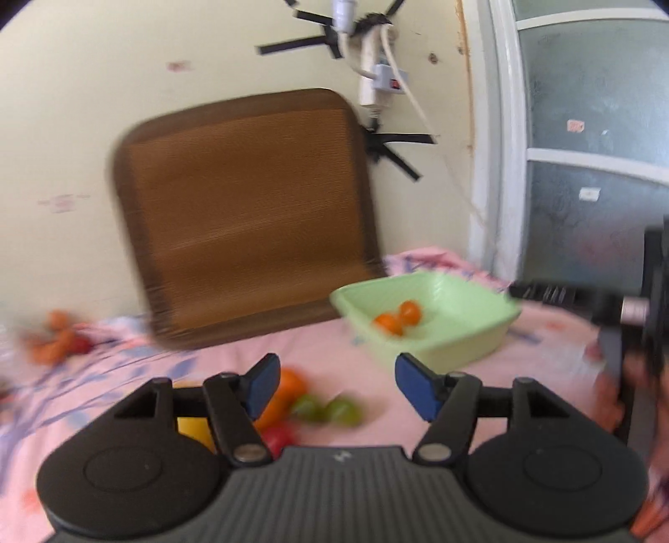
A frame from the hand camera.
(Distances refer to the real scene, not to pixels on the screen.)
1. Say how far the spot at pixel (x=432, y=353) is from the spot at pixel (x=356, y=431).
Estimated: 93 millimetres.
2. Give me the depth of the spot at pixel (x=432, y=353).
259 millimetres.
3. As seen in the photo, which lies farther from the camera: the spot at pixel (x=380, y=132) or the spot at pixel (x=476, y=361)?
Farther: the spot at pixel (x=380, y=132)
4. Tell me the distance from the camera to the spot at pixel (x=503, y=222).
Roughly 575 millimetres.
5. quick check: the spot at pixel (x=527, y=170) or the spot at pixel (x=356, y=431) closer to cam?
I'd say the spot at pixel (x=356, y=431).
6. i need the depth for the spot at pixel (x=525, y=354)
306 millimetres from the camera.
